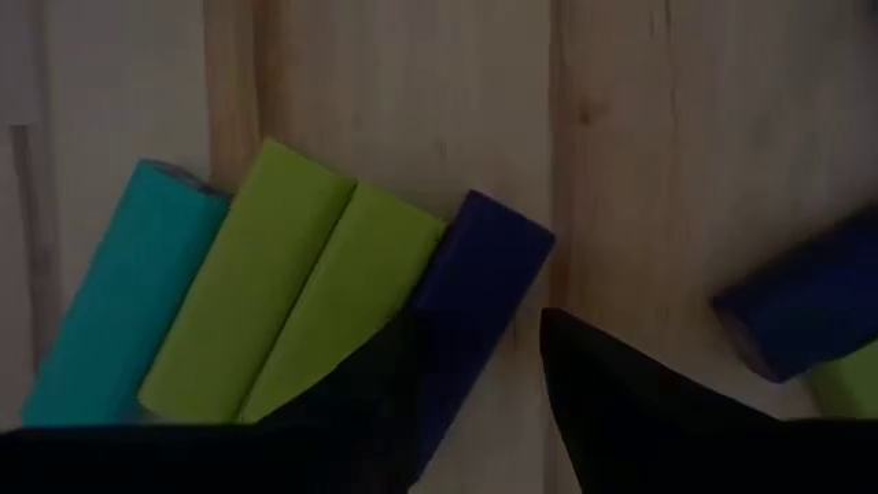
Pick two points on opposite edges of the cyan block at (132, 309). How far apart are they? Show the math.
True span ≈ 2.3 cm
Edge pixels: (80, 287), (171, 326)
Span in pixels = √((171 - 80)² + (326 - 287)²) = 99 px
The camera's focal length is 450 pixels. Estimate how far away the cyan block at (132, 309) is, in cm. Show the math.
Distance = focal length × true span / span in pixels = 450 × 2.3 / 99 = 10.5 cm
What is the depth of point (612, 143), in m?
0.121
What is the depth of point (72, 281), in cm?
12.3
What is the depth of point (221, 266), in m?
0.109
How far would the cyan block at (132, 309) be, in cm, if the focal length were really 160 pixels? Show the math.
Distance = focal length × true span / span in pixels = 160 × 2.3 / 99 = 3.7 cm
